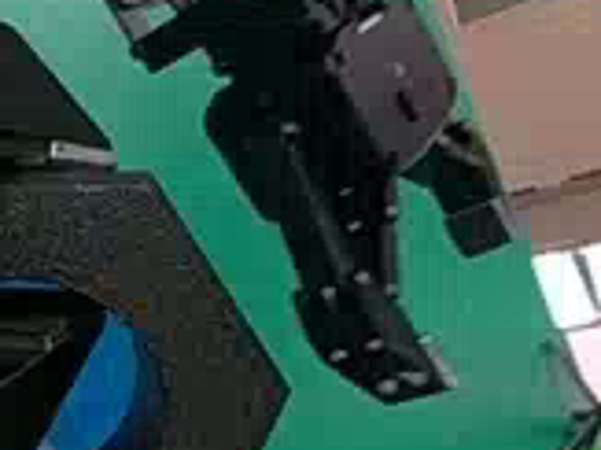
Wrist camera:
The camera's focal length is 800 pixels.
Less than 1500 mm between the lens and point column 495, row 101?
nope
Tell me the distance from the camera to point column 514, row 182. (in mm)
2456 mm
What's the z-distance of point column 108, row 23 from the camera (mm)?
559 mm
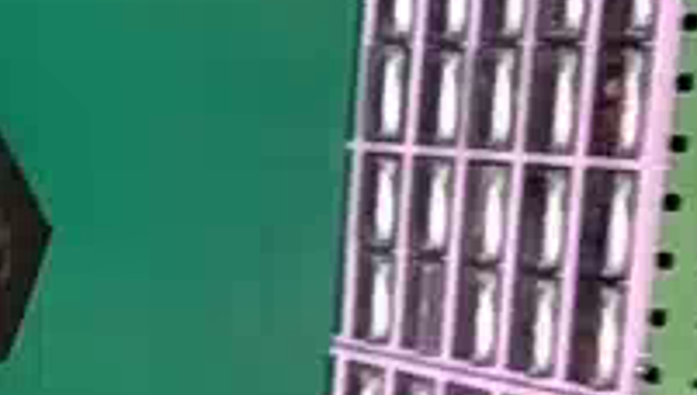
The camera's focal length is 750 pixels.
Less than 300 mm between the lens and point column 442, row 351?
nope
Tell me the distance from the camera to point column 362, row 12. (in mm)
605 mm
What's the z-distance of point column 178, row 320 from the camera (mm)?
423 mm
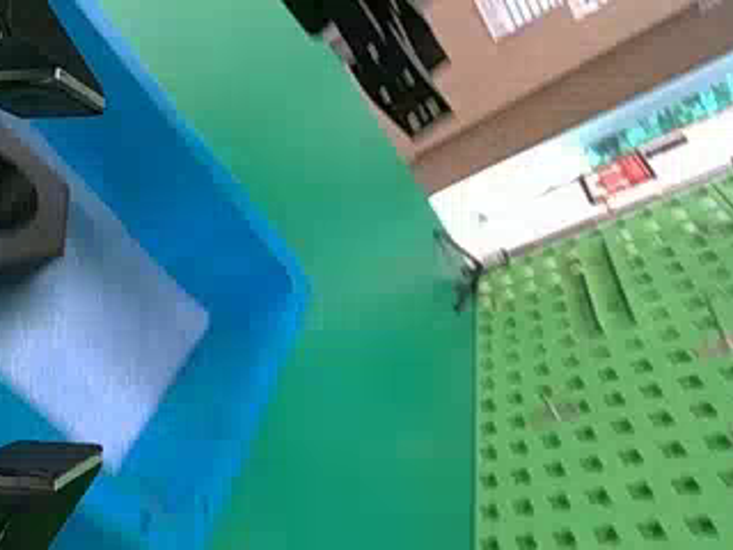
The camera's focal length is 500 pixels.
Less than 400 mm between the lens and the black hexagonal nut at column 44, row 223?
yep
Tell me the distance from the camera to point column 163, row 271. (in mm)
390 mm
What's the z-distance of point column 379, row 189 from the camera (mm)?
905 mm
